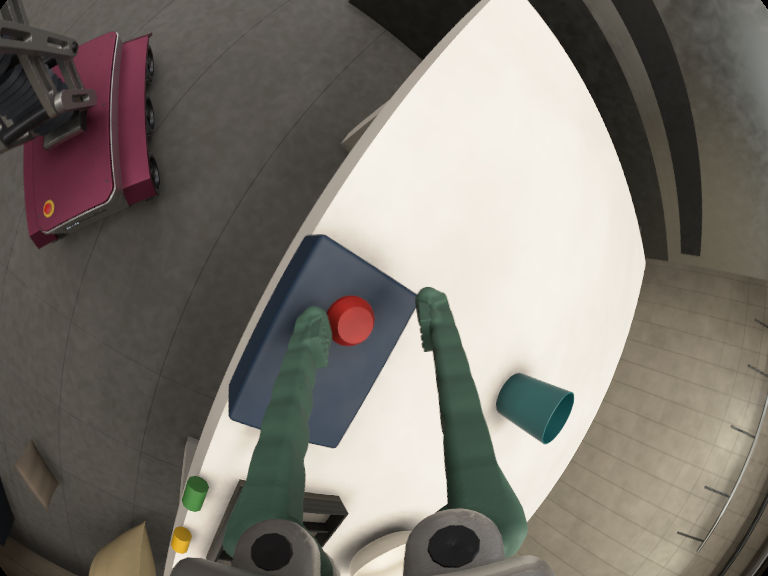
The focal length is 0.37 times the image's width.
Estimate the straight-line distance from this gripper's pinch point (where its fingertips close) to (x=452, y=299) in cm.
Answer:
14.4

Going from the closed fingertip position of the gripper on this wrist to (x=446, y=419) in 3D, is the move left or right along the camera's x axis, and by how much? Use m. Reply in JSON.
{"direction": "right", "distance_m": 0.025}

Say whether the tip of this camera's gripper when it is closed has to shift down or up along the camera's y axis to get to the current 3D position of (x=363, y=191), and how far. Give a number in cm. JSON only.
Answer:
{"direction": "up", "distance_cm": 9.8}

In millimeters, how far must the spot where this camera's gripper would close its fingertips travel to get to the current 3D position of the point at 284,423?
100

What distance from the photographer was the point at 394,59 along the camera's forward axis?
41.38 inches

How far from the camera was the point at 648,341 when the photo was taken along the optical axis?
6.217 feet

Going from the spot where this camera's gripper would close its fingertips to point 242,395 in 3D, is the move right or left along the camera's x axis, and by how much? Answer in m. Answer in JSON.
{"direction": "left", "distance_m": 0.084}

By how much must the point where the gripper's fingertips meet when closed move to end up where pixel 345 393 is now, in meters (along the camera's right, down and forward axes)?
(-0.021, 0.058, 0.022)

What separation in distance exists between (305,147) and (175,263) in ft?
2.11

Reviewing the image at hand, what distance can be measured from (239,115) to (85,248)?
0.77 meters

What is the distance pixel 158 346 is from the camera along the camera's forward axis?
821 mm

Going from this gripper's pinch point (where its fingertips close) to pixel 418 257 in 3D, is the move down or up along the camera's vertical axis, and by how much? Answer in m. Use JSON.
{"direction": "up", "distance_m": 0.046}

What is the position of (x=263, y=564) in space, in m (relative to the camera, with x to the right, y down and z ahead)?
(-0.023, 0.053, 0.033)

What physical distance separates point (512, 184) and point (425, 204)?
0.14 m

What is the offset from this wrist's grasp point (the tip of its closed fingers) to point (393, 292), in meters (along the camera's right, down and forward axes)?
(0.013, -0.015, 0.027)

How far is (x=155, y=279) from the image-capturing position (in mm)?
790

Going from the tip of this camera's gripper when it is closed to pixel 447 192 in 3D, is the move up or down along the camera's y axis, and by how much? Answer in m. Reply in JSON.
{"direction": "up", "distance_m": 0.112}

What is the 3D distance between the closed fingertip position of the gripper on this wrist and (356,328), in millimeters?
14

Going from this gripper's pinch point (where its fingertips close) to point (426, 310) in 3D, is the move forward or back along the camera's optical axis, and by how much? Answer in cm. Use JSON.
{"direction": "back", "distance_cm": 2.7}

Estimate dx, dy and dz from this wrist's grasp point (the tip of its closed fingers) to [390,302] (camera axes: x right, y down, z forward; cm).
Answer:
(1.1, -0.8, 2.7)
